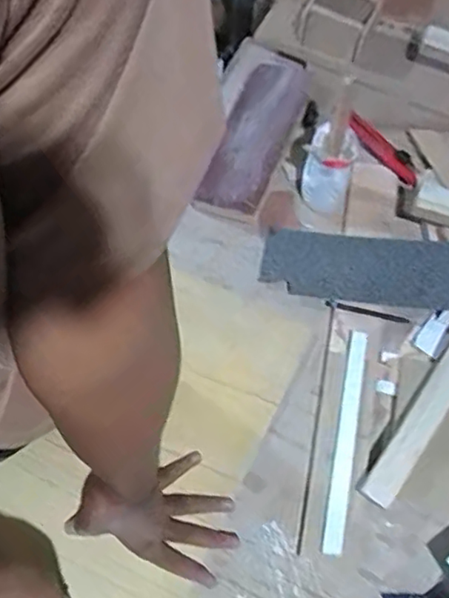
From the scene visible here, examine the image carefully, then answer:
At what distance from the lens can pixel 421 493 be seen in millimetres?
636

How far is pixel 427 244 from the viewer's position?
0.760 metres

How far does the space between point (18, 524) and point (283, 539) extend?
289mm

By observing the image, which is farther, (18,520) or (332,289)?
(332,289)

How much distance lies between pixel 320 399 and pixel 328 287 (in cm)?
14.6

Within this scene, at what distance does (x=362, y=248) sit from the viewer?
77.2cm

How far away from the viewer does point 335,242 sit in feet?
2.575

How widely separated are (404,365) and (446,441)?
10.0 centimetres

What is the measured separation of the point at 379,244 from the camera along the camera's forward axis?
77.1cm

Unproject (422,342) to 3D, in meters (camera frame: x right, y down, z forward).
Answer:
(0.244, 0.056, 0.725)

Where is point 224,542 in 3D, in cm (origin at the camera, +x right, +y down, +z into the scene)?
(0.0, 25.9, 59.4)

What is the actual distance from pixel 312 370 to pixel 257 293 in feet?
0.400

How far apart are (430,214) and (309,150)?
0.565ft

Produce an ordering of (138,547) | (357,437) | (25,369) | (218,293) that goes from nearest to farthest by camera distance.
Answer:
(25,369)
(138,547)
(357,437)
(218,293)

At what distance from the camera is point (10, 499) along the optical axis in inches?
24.23

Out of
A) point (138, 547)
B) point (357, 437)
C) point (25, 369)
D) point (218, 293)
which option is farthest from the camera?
point (218, 293)

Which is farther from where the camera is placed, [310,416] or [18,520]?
[310,416]

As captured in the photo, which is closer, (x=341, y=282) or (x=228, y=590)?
(x=228, y=590)

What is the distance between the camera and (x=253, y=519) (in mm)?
620

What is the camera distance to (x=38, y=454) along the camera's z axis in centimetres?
63.9

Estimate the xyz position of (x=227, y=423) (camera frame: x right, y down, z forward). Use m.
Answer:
(0.003, 0.146, 0.669)

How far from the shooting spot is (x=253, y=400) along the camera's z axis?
0.681 metres

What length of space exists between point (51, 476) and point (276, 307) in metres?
0.336
